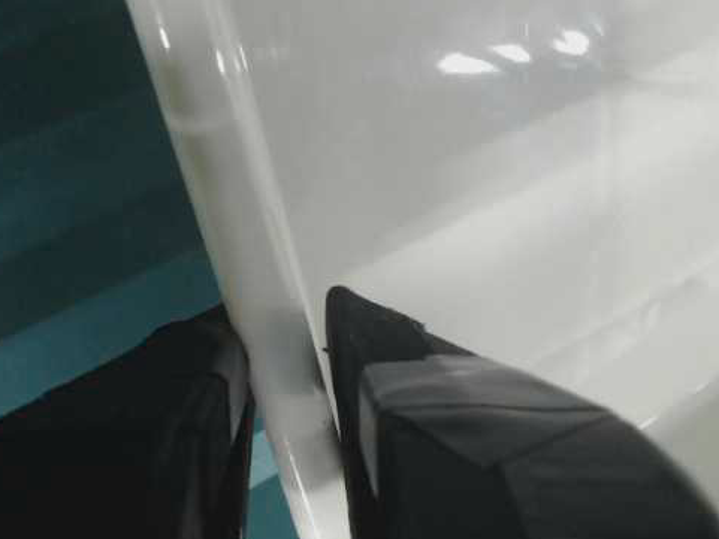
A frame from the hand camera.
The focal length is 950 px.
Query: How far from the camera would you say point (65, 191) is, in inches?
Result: about 5.7 inches
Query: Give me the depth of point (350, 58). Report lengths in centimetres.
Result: about 17.7 centimetres
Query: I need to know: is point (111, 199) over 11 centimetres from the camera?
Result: yes
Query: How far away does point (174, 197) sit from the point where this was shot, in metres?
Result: about 0.155 metres
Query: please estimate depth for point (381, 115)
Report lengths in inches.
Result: about 7.2 inches
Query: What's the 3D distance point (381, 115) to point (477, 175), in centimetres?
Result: about 2.5 centimetres
